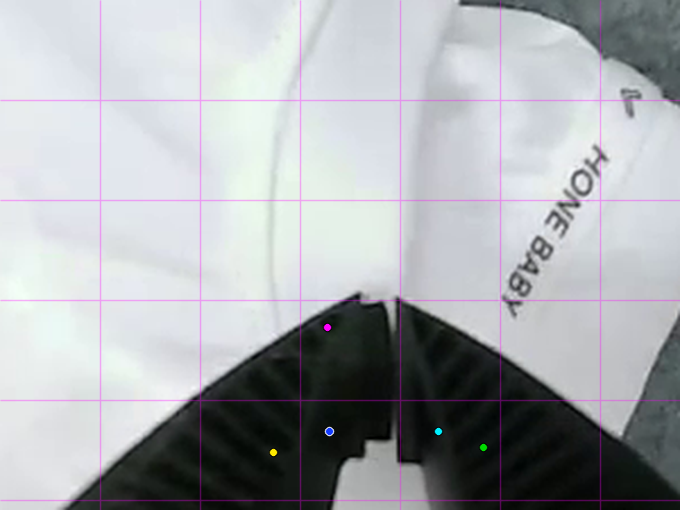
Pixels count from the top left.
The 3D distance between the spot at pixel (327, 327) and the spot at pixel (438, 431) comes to 2.4 cm.
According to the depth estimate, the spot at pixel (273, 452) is 10.6 cm from the camera.
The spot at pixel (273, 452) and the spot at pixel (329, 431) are 1.0 cm apart.
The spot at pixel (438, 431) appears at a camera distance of 11.0 cm.
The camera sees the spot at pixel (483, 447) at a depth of 10.6 cm.
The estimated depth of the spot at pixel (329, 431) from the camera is 11.5 cm.
